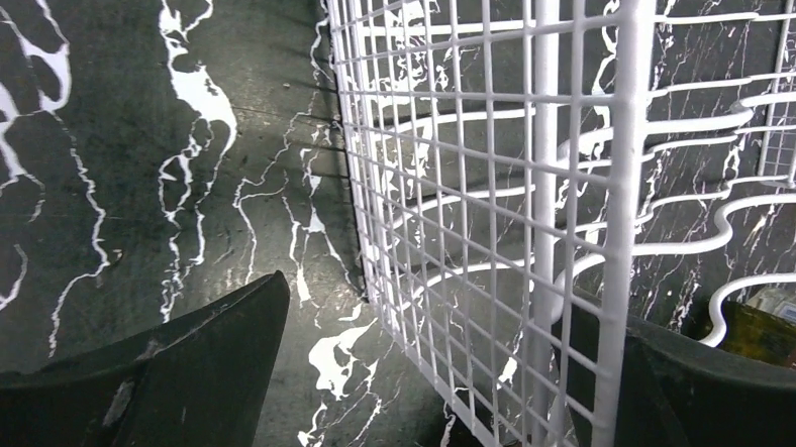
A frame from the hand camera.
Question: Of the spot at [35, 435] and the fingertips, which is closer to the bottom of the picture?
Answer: The spot at [35, 435] is nearer the bottom of the picture than the fingertips.

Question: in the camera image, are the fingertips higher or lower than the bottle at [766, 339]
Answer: The fingertips are higher in the camera image.

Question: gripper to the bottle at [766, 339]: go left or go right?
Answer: Pretty sure it's right.

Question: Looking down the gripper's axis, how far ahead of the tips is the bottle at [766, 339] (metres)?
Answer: Approximately 0.075 m.

